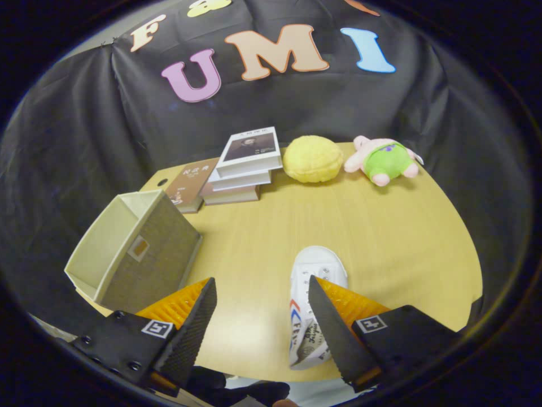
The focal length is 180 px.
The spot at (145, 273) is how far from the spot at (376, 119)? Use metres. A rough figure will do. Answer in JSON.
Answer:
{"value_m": 0.95}
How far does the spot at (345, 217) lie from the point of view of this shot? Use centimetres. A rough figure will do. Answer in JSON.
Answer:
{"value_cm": 38}
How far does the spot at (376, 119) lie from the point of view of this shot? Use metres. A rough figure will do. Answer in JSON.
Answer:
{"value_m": 0.62}
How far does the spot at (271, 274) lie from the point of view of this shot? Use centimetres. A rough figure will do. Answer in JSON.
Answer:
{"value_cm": 32}
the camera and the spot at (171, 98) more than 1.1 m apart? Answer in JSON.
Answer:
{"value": false}
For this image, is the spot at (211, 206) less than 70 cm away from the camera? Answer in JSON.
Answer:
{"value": true}
